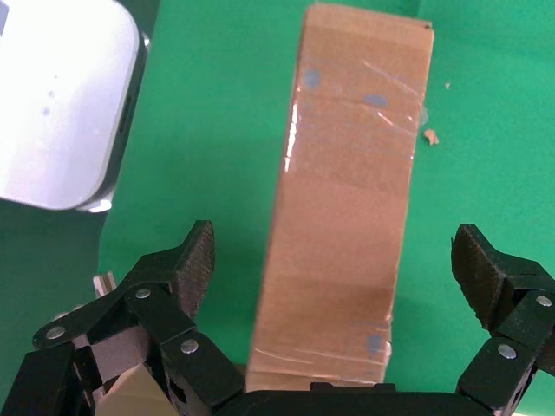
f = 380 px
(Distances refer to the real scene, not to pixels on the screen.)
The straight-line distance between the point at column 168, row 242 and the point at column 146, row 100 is 144 millimeters.
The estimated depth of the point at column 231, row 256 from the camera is 367 millimeters.
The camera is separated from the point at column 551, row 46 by 370 millimeters.
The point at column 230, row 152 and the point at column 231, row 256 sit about 101 millimeters from each other.
